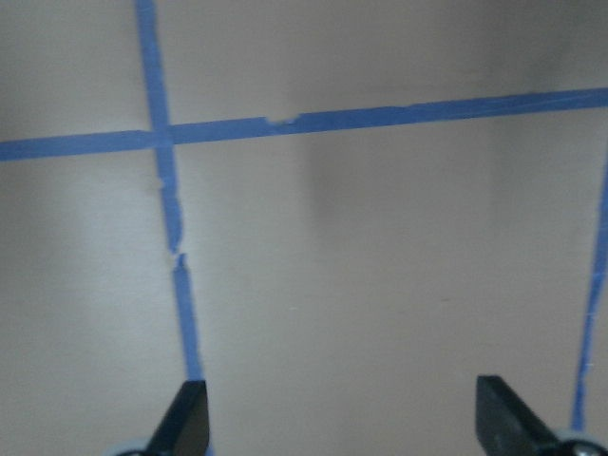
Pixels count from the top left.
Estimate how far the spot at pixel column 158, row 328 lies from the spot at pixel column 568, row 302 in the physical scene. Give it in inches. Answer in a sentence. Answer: The straight-line distance between the spot at pixel column 568, row 302 and the spot at pixel column 158, row 328 is 9.6 inches.
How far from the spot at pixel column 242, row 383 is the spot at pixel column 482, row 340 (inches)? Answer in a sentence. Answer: The spot at pixel column 242, row 383 lies at a distance from the spot at pixel column 482, row 340 of about 5.8 inches.
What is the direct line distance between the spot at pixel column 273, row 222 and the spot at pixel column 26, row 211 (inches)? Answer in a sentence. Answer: Between the spot at pixel column 273, row 222 and the spot at pixel column 26, row 211, the distance is 5.1 inches.
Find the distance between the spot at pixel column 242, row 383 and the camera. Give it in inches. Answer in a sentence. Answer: The spot at pixel column 242, row 383 lies at roughly 10.5 inches from the camera.
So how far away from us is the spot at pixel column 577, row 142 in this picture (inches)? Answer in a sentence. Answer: The distance from the camera to the spot at pixel column 577, row 142 comes out to 9.4 inches.
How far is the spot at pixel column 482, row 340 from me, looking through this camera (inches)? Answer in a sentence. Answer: Seen from the camera, the spot at pixel column 482, row 340 lies at a depth of 10.6 inches.
